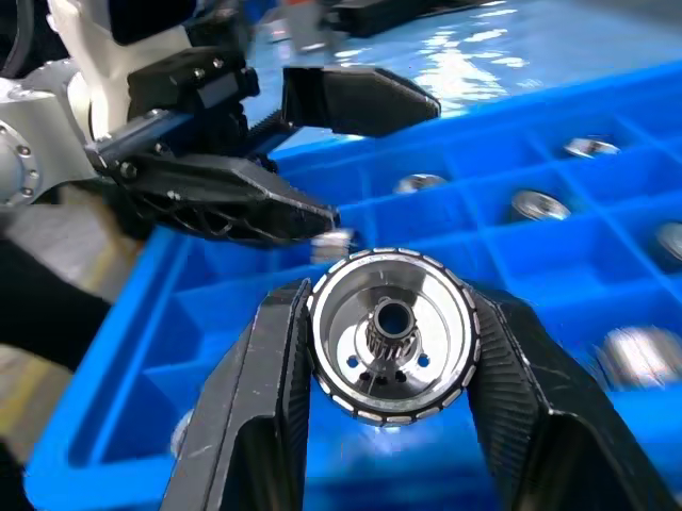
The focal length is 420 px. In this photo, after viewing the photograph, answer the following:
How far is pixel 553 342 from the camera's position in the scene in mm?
71

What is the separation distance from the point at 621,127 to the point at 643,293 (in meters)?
0.132

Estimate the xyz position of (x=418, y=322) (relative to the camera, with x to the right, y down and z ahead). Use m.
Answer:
(0.017, 0.014, 0.086)

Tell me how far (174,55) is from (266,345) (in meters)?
0.127

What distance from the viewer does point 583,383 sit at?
6.3cm

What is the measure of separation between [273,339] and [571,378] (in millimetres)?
48

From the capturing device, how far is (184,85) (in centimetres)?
13.7

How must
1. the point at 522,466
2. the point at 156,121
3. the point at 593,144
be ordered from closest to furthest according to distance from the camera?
the point at 522,466 < the point at 156,121 < the point at 593,144

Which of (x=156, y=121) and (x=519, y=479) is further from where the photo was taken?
(x=156, y=121)

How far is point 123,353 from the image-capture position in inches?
6.33

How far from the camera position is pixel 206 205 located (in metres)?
0.126

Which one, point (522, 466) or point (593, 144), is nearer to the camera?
point (522, 466)

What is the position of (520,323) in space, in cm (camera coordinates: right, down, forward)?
(3.3, 1.2, 7.4)

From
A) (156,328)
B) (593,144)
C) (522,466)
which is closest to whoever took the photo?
(522,466)

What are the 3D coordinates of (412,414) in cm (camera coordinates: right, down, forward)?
(1.4, 2.9, 7.6)

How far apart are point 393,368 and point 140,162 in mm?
104

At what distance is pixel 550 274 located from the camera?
7.54 inches

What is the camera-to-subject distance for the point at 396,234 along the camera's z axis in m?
0.223

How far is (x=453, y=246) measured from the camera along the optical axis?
193 millimetres

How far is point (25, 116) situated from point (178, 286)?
0.100 m

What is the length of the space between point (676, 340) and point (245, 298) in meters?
0.170

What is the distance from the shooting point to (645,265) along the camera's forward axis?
0.166 meters

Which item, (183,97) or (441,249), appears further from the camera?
(441,249)
